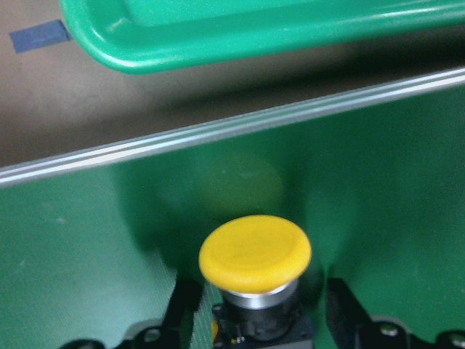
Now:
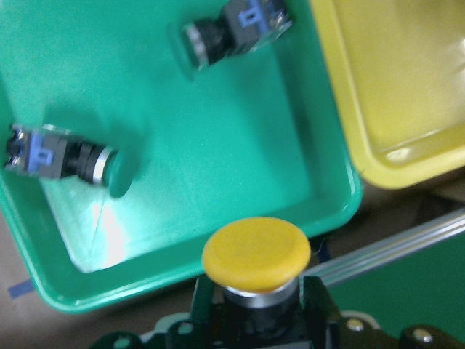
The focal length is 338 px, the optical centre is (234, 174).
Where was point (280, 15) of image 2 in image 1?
out of view
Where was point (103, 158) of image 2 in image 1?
out of view
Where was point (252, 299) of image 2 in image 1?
moved
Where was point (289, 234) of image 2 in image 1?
moved
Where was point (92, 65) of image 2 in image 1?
out of view
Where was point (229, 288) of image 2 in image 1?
moved
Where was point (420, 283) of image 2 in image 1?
out of view
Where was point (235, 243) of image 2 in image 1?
moved
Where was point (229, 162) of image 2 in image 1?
out of view
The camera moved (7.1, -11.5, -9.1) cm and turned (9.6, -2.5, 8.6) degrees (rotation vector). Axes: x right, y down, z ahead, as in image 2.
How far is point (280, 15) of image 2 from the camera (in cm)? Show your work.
In image 1: out of view, so can't triangulate
Estimated depth: about 22.0 cm
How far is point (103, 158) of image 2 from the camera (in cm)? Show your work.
In image 1: out of view, so can't triangulate
Estimated depth: about 22.2 cm
